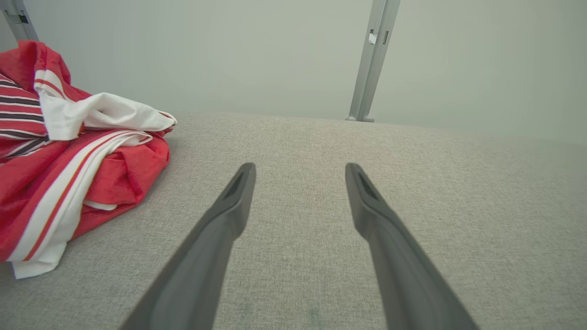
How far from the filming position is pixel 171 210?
0.740 feet

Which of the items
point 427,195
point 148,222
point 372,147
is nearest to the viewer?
point 148,222

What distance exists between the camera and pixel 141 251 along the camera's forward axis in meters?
0.189

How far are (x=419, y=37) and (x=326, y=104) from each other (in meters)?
0.320

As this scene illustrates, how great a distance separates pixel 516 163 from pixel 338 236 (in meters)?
0.339

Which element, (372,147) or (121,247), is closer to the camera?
(121,247)

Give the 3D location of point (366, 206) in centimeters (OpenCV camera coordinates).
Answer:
(2.7, 1.8, 8.2)

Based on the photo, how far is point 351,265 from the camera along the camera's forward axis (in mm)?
190

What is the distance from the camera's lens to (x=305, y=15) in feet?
1.934

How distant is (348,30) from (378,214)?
0.661 metres

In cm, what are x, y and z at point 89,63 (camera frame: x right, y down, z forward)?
(-63.0, -29.1, 65.9)

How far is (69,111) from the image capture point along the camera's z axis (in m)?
0.188

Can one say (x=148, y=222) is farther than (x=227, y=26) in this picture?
No

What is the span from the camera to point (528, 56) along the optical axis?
0.637 metres

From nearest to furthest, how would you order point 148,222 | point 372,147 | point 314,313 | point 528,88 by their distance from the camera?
1. point 314,313
2. point 148,222
3. point 372,147
4. point 528,88

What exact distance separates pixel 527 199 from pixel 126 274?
0.440 m

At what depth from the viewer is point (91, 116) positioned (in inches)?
8.15

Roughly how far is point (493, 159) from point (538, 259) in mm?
189

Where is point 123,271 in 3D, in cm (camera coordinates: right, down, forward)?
(-13.8, 9.3, 17.6)

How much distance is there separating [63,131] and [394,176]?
34.8 centimetres

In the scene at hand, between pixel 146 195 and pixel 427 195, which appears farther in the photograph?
pixel 427 195

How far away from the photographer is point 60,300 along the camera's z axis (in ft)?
0.508

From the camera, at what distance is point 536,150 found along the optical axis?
38.8 cm
